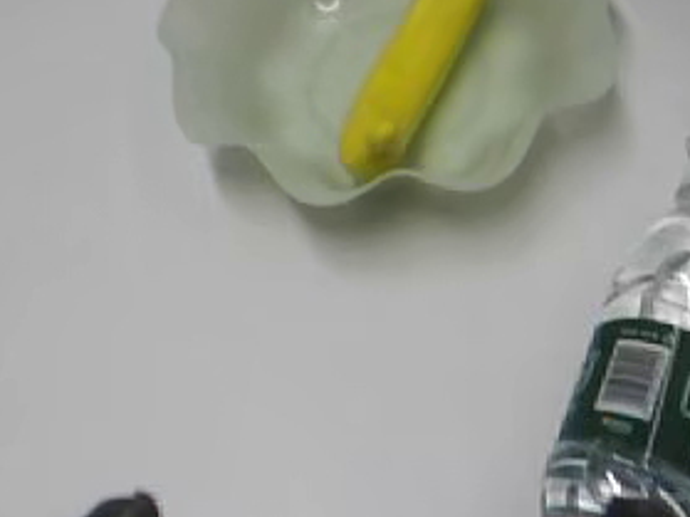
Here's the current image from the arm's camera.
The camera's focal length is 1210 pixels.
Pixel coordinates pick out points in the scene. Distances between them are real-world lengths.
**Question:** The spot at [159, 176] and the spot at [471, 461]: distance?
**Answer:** 21.5cm.

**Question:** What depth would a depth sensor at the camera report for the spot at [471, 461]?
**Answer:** 50.2cm.

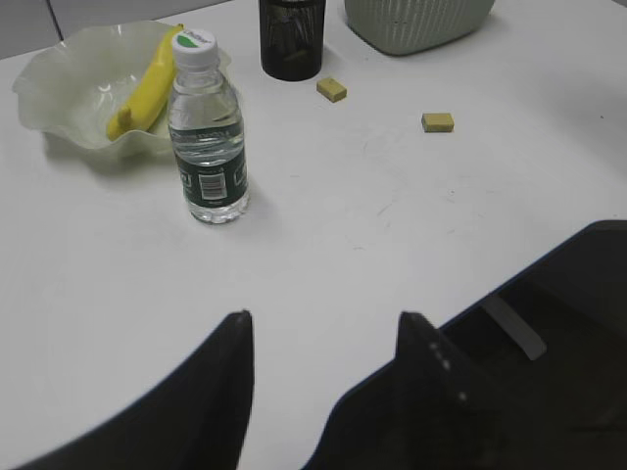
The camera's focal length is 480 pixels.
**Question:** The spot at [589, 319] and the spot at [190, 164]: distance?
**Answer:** 111.5cm.

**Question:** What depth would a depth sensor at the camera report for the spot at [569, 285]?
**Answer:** 112.8cm.

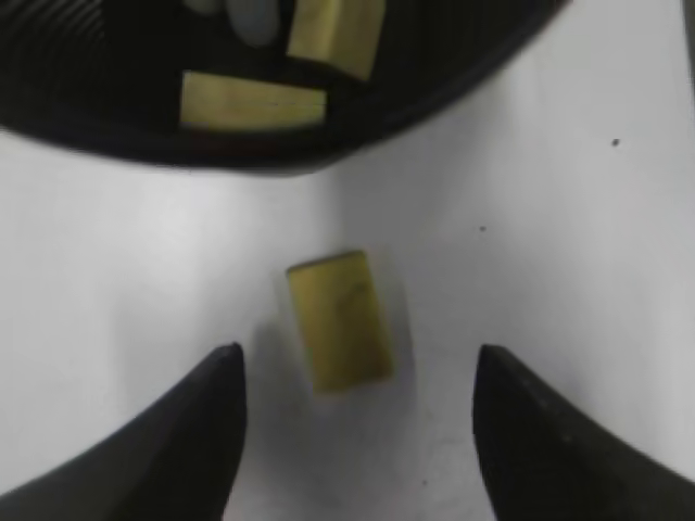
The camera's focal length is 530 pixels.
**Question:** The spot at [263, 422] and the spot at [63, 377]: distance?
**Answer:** 5.5cm.

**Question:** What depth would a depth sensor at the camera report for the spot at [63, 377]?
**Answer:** 14.4cm.

